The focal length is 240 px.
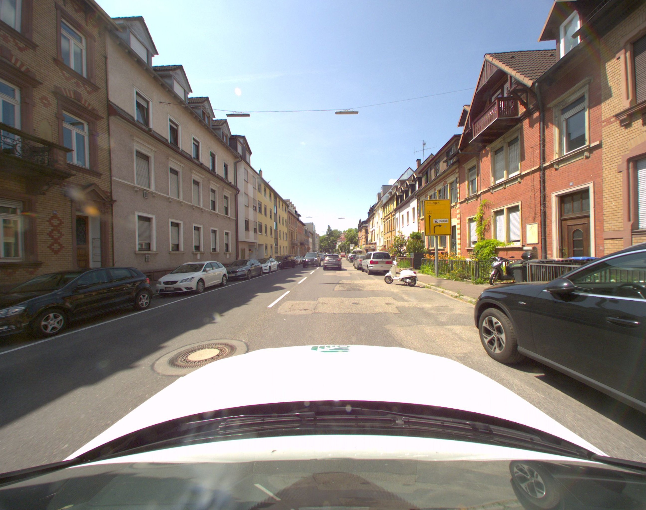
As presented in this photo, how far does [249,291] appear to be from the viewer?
36.1 ft

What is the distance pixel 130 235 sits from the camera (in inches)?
467

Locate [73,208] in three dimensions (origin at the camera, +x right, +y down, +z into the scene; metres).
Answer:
(-9.77, -1.71, 9.30)

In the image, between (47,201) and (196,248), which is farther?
(196,248)

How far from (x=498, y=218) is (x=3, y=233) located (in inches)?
794

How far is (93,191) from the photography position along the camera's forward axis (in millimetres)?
9987

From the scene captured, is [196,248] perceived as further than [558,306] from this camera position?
Yes

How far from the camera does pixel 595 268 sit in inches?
88.7

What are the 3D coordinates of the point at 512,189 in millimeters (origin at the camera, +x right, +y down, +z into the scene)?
(9033, -3100, 11835)

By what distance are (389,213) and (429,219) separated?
2783 cm

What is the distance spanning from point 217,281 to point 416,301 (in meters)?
9.91

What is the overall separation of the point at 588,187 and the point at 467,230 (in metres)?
7.95

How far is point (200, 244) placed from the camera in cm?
1805

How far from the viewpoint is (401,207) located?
110 ft

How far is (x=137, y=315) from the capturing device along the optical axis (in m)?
7.15

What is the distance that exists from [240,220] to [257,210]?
6803mm

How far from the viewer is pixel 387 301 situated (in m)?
7.66

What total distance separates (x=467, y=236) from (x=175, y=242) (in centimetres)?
1916

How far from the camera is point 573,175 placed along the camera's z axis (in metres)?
8.87

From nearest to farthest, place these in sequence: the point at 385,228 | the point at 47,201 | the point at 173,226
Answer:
the point at 47,201
the point at 173,226
the point at 385,228

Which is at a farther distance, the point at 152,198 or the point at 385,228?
the point at 385,228

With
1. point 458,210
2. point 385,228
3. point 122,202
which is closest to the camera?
point 122,202

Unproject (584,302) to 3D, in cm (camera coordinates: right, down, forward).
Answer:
(239, 45, 224)
